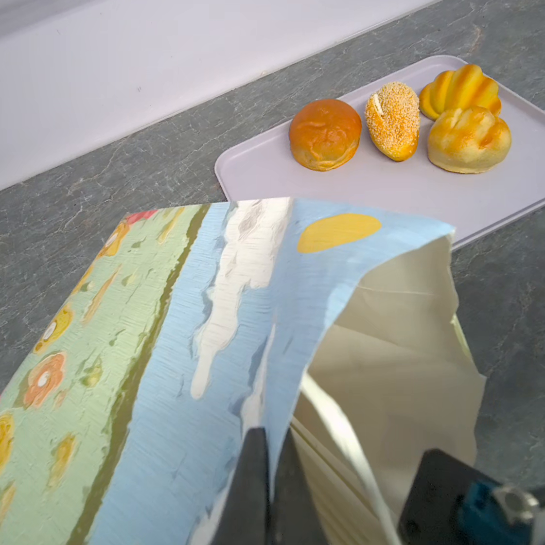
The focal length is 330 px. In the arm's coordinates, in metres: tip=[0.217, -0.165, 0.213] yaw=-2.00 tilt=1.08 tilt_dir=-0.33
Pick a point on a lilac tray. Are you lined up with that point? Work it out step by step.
Lilac tray: pixel (344, 190)
Spot straight below the gripper: (303, 485)
Gap right in the image ≈ 0.073 m
Gap up in the image ≈ 0.283 m
Image right, in the arm's axes = (cos(yaw), sin(yaw)) = (cos(-2.00), sin(-2.00)) = (-0.416, -0.909)
Image up, in the arm's axes = (-sin(yaw), cos(yaw)) = (0.909, -0.416)
Move = gap right × image right + gap up × image up = 0.073 × (-0.416, -0.909) + 0.283 × (0.909, -0.416) = (0.227, -0.184) m
Target = tip + move = (0.217, -0.165) + (0.227, -0.184) = (0.444, -0.349) m
Length of the move = √(0.227² + (-0.184)²) = 0.292 m
Lined up (within 0.02 m)? 0.292 ≥ 0.02, so no
